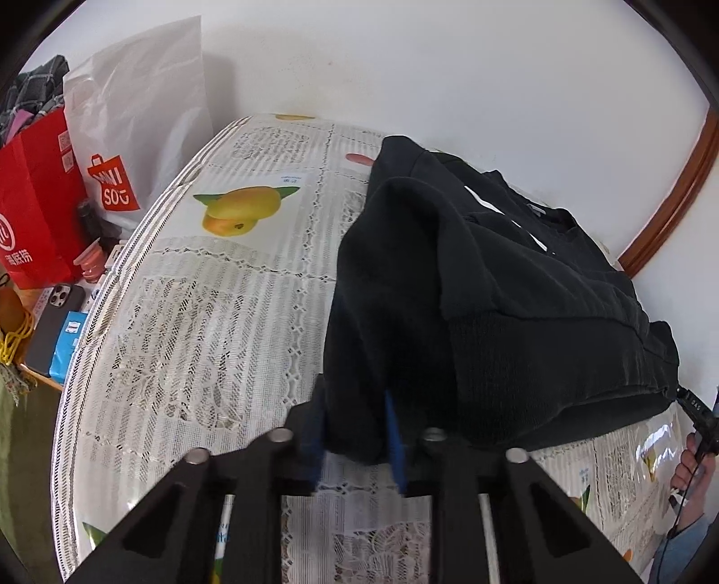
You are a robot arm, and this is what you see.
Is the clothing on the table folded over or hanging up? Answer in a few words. Folded over on the table
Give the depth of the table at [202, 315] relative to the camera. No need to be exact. 13cm.
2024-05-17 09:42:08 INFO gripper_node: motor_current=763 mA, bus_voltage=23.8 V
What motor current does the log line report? The log line reports a motor current of 763 mA.
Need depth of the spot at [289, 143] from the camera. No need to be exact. 26cm.
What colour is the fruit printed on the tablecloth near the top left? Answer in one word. Yellow
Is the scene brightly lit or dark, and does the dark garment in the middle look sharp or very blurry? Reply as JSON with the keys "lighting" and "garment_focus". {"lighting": "bright", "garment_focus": "sharp"}
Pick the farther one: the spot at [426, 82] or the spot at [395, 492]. The spot at [426, 82].
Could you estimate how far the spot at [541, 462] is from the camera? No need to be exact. 13cm.
